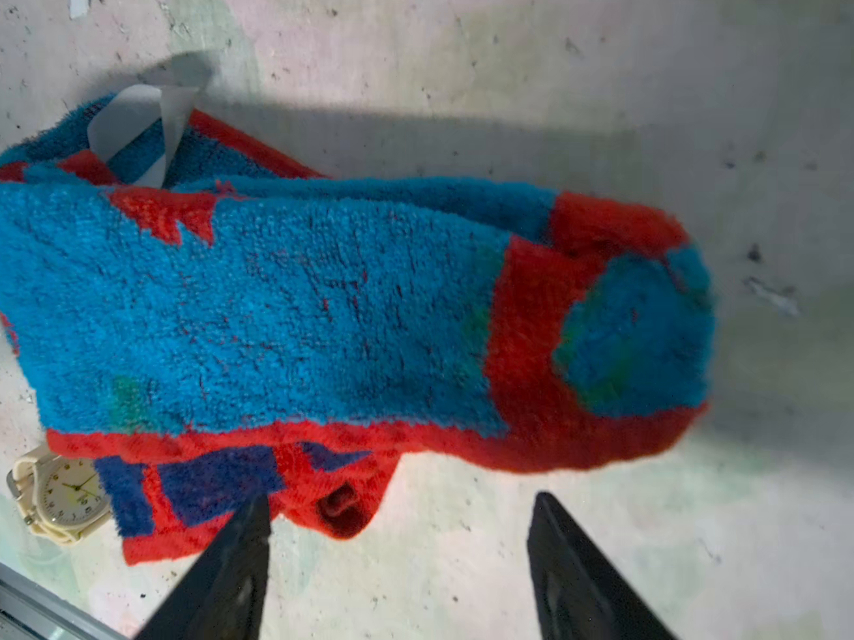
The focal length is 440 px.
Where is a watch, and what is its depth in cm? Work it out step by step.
Position in the image: (53, 483)
Edge pixels: (38, 448), (80, 540)
Size in pixels = sqrt((80 - 38)**2 + (540 - 448)**2) = 101 px
Actual size ~ 4.5 cm
Depth = focal length * actual size / size in pixels = 440 * 4.5 / 101 = 19.6 cm
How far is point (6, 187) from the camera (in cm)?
11.8
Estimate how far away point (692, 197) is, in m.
0.100
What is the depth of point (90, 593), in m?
0.260
